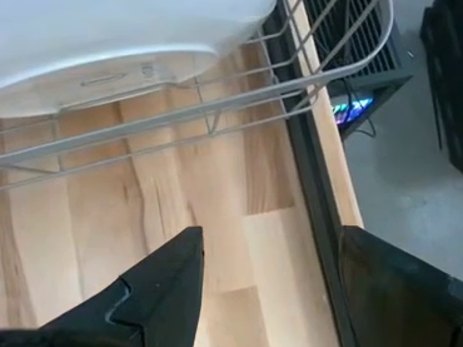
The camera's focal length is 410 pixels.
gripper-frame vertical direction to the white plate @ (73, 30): up
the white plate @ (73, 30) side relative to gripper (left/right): left
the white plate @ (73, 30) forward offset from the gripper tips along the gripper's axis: 7.2 cm
